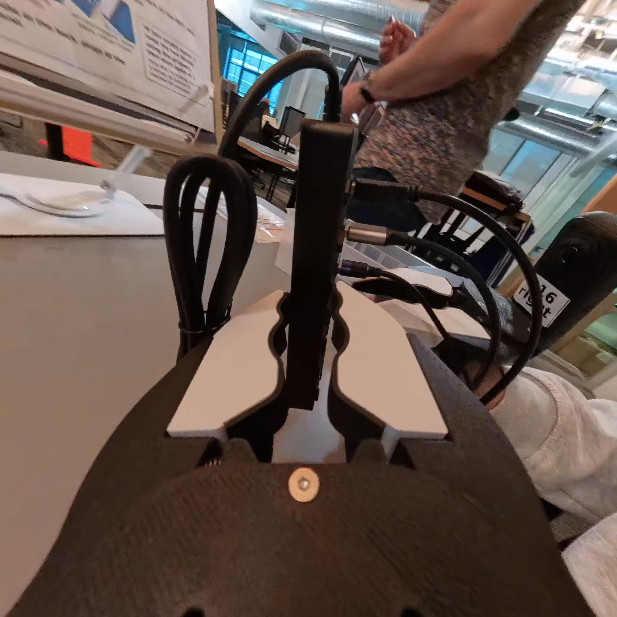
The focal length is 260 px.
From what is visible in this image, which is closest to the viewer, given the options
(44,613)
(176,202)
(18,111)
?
(44,613)

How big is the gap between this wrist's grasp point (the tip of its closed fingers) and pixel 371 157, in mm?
817

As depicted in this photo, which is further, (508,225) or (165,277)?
(508,225)

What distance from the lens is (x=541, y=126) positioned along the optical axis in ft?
14.414

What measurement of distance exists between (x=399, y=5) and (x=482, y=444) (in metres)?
5.818

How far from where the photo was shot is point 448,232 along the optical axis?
7.394 feet

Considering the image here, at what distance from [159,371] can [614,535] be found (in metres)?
0.367

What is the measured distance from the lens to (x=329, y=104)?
0.335ft

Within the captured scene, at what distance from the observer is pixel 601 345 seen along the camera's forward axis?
143.81 inches

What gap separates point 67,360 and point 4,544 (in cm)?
11.0

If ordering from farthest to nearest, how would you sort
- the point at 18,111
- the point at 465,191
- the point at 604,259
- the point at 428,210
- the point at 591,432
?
the point at 465,191 → the point at 428,210 → the point at 591,432 → the point at 18,111 → the point at 604,259

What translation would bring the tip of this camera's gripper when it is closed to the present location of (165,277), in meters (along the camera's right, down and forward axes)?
(-0.174, -0.030, 0.172)

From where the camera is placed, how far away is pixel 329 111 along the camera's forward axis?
0.104m

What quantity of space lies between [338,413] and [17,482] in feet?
0.585

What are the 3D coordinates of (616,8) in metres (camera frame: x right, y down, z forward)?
(3.232, -3.148, 2.714)

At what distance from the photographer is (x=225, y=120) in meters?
2.974

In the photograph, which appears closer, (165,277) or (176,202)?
(176,202)

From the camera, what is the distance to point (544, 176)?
491.1 centimetres

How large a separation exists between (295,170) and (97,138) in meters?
2.635

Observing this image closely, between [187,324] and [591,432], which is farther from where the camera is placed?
[591,432]

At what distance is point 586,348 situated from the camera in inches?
131.26

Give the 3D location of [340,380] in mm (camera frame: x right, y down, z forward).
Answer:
(9, 21, 77)

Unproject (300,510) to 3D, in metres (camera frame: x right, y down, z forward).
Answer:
(-0.001, 0.036, 0.047)

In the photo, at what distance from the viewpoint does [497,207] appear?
53.87 inches

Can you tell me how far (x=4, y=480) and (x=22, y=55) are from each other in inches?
12.27

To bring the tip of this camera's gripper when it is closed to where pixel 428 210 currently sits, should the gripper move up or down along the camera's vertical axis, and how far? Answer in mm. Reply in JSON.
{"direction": "up", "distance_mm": 365}

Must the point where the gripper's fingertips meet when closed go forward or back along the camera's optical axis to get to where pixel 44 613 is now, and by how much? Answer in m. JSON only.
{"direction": "back", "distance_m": 0.106}
